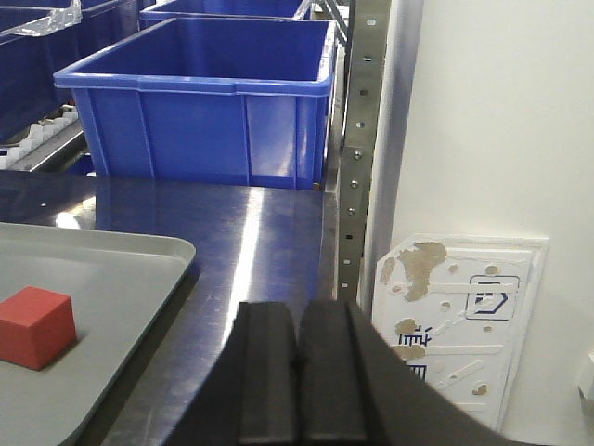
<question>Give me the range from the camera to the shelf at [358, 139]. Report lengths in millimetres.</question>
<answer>About 755 millimetres</answer>
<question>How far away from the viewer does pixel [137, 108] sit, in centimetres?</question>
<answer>About 61.6 centimetres</answer>
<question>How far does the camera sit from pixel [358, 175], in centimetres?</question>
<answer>About 77.6 centimetres</answer>
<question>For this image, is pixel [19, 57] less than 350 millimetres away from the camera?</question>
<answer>No</answer>
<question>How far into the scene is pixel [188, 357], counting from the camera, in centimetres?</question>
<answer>About 33.9 centimetres</answer>
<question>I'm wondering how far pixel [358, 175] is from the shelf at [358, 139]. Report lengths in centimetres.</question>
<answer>About 6.0 centimetres</answer>
